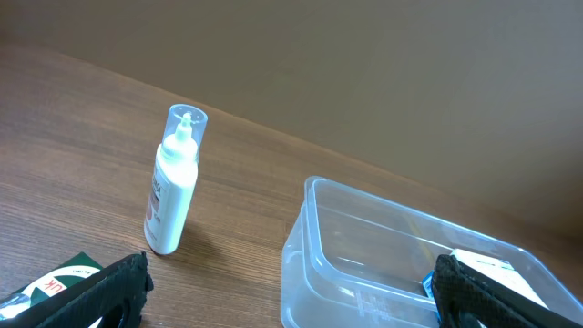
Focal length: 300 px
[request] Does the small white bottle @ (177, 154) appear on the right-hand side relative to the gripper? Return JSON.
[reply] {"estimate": false}
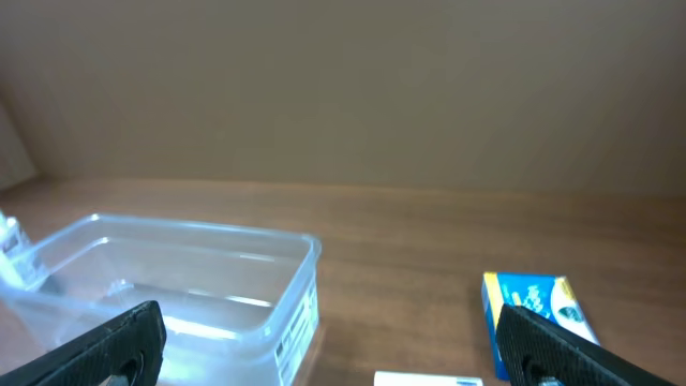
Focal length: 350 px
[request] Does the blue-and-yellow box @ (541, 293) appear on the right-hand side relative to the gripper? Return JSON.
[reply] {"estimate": true}
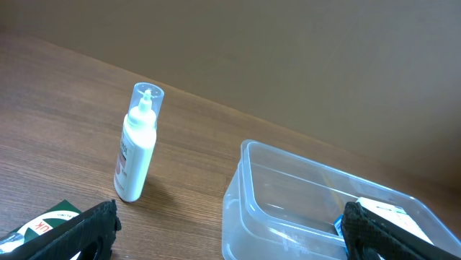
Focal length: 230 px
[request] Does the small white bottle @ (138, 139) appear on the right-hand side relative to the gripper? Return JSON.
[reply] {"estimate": false}
